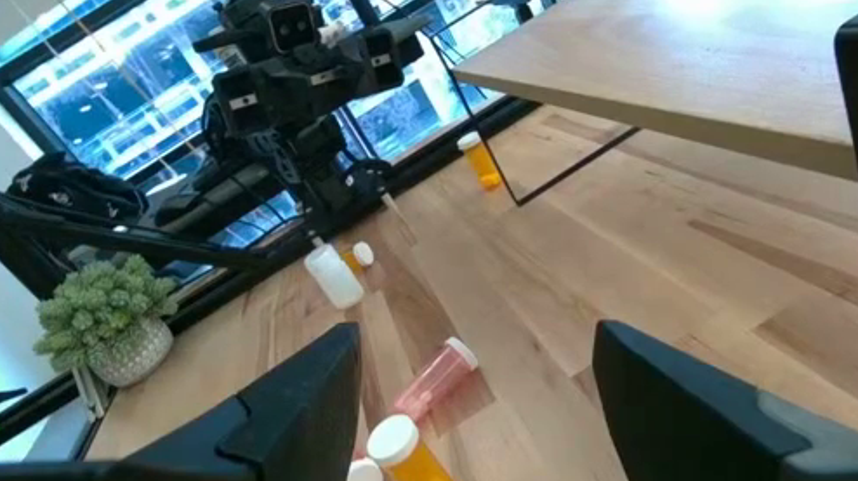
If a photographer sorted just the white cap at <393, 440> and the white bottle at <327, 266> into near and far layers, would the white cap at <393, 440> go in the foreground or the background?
the foreground

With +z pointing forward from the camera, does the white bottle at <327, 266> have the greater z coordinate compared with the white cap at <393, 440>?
yes

